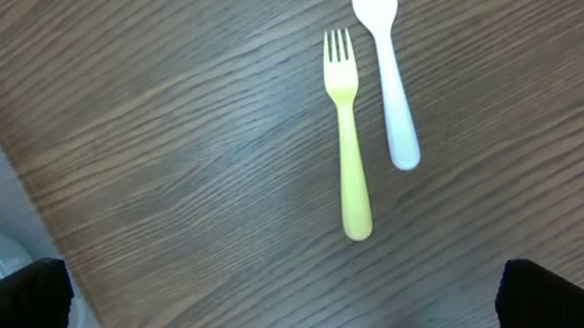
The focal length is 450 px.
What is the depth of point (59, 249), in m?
0.38
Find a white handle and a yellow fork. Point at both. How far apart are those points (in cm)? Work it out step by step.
White handle: at (399, 123), depth ~ 34.2 cm
Yellow fork: at (341, 71), depth ~ 34.7 cm
Offset in the image plane ~ 5.9 cm
Depth offset = 34.7 - 34.2 = 0.5 cm
Straight-line distance = sqrt(offset in the image plane**2 + depth offset**2) = sqrt(5.9**2 + 0.5**2) = 5.9 cm
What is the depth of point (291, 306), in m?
0.36
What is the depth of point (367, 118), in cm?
35.1
